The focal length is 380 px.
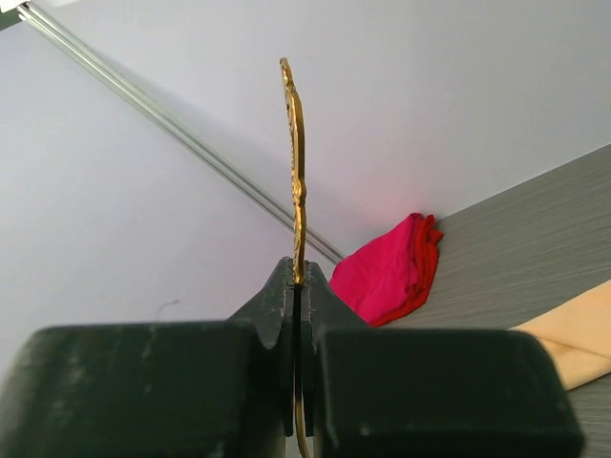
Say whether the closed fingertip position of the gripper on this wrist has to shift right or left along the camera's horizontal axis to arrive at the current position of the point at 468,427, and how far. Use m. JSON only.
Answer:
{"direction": "right", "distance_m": 0.016}

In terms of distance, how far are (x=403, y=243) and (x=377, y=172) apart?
0.473 ft

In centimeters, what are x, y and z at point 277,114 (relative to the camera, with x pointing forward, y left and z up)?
(71.8, 5.7, 22.0)

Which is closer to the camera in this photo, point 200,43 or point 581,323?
point 581,323

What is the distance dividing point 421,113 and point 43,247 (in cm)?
71.9

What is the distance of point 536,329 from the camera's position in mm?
375

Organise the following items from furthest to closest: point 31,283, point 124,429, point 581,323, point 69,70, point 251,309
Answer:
point 69,70 > point 31,283 > point 581,323 > point 251,309 > point 124,429

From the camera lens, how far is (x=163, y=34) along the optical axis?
69.8 cm

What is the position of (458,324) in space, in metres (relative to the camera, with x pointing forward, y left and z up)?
(0.500, -0.204, -0.130)

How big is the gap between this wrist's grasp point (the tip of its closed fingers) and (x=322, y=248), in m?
0.819

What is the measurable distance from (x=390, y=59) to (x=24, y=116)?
730 millimetres

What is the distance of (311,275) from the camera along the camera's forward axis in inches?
4.90

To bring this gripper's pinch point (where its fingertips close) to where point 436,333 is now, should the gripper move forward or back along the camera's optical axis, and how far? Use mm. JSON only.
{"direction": "back", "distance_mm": 114}

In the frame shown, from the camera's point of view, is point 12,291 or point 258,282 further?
point 258,282

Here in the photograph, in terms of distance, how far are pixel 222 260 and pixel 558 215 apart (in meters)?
0.646

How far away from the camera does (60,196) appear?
2.424 feet

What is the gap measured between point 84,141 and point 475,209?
2.614 feet

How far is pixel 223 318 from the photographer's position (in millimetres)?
813

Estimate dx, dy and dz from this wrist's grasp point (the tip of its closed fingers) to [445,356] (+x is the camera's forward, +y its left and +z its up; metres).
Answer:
(-0.116, -0.015, 0.006)

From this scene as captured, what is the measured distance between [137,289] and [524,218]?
703 mm

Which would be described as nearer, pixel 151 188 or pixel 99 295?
pixel 99 295

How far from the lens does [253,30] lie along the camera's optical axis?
23.82 inches

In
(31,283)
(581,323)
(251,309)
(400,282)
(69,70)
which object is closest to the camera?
(251,309)

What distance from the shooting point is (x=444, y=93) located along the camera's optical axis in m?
0.538

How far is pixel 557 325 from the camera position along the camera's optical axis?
14.23 inches

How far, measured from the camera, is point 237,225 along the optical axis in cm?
89.9

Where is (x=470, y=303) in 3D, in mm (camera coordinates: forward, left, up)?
(507, -222, -103)
